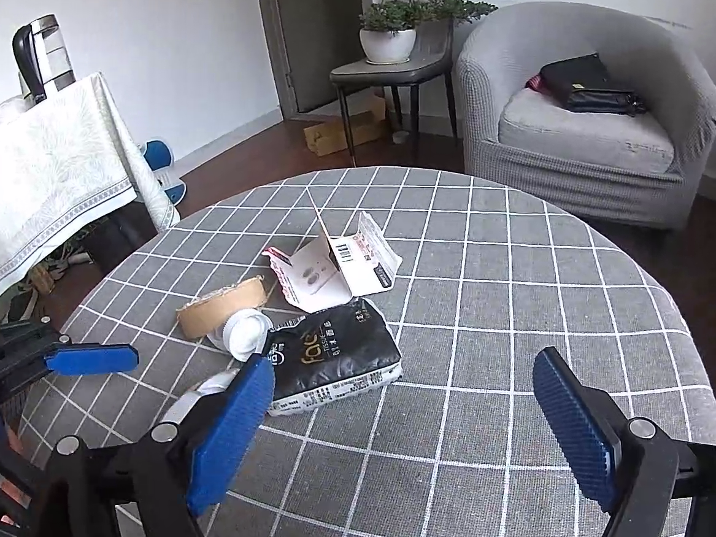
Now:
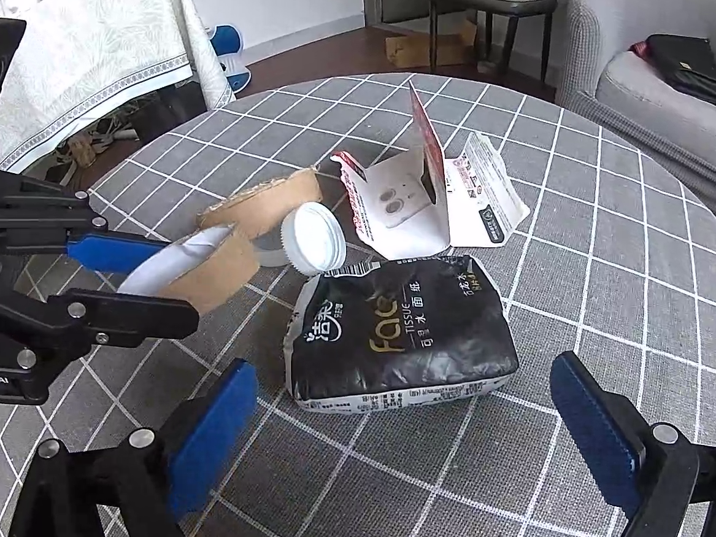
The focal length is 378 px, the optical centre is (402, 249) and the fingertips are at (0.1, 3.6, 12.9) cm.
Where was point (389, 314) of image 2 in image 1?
[312, 343]
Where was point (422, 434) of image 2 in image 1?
[352, 418]
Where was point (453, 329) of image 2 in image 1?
[354, 343]
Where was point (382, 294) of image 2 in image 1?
[308, 333]
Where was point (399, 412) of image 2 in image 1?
[333, 405]
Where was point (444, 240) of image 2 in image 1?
[349, 294]
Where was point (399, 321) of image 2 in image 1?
[319, 345]
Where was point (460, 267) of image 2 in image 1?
[357, 307]
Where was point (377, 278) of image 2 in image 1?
[304, 325]
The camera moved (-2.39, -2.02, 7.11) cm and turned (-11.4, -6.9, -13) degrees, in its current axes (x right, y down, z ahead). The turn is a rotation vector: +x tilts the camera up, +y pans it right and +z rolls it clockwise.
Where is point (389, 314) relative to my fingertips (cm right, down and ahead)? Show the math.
Match in image 1: (312, 343)
Lens distortion: small
With the camera's turn undone = (312, 343) rotated by (11.4, 6.9, 13) degrees = (351, 249)
Disparity in y = 249 - 314 = -65 px
Pixels from centre = 249 - 249 = 0 px
Depth = (focal length * move down - pixels from centre * move ahead) / disparity = (378 * (-2.02) - 0 * 7.11) / (-65) = (-763.56 - 0) / (-65) = -763.56 / (-65) = 11.7 cm
Right of the camera = (x - centre x) * depth / focal length = (389 - 402) * 11.7 / 378 = -0.4 cm
Down from the camera = (y - centre y) * depth / focal length = (314 - 249) * 11.7 / 378 = 2.0 cm
From the fingertips = (right, down, depth) - fingertips = (-0.4, 2.0, 11.7) - (0.1, 3.6, 12.9) = (-0.5, -1.6, -1.2) cm
Would the fingertips close on that exact spot? no
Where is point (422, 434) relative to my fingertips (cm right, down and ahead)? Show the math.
Match in image 1: (352, 418)
Lens distortion: significant, but it mostly cancels in the depth
With the camera's turn undone = (352, 418) rotated by (11.4, 6.9, 13) degrees = (373, 324)
Disparity in y = 324 - 434 = -110 px
Pixels from centre = 324 - 249 = 75 px
Depth = (focal length * move down - pixels from centre * move ahead) / disparity = (378 * (-2.02) - 75 * 7.11) / (-110) = (-763.56 - 533.25) / (-110) = -1296.81 / (-110) = 11.8 cm
Right of the camera: about 0.7 cm
Down from the camera: about 6.3 cm
From the fingertips = (right, down, depth) - fingertips = (0.7, 6.3, 11.8) - (0.1, 3.6, 12.9) = (0.6, 2.7, -1.1) cm
Would the fingertips close on that exact spot? no
